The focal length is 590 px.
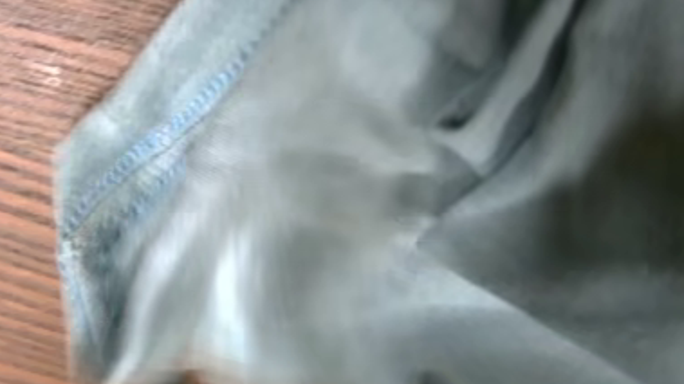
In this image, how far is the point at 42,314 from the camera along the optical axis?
145mm

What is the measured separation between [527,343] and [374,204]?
54 millimetres

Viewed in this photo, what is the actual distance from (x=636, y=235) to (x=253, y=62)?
79 mm

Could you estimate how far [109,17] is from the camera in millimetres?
95

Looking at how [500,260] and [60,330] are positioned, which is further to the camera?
[60,330]

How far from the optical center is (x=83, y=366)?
160mm

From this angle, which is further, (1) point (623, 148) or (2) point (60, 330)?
(2) point (60, 330)

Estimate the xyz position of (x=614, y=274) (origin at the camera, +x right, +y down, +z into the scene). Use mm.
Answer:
(55, 17, 122)

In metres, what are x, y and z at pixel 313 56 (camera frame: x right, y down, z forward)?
(-0.005, -0.022, 0.097)

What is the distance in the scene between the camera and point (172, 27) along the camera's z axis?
9.4 centimetres

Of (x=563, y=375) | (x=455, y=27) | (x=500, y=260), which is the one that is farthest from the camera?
(x=563, y=375)

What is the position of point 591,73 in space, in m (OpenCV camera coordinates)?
(0.039, -0.019, 0.096)

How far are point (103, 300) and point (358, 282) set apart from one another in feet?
0.208

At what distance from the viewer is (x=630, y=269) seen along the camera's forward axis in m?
0.120

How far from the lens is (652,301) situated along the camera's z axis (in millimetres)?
125

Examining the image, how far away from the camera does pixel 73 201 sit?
4.70 inches

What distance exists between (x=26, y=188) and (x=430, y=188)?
0.083 metres

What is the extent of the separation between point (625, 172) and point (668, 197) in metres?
0.011

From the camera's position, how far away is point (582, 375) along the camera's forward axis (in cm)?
14.5

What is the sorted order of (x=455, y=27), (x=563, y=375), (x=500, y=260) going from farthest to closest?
(x=563, y=375) > (x=500, y=260) > (x=455, y=27)

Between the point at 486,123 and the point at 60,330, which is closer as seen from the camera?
the point at 486,123

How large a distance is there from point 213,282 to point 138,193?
0.095 feet

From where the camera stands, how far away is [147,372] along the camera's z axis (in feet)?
0.529
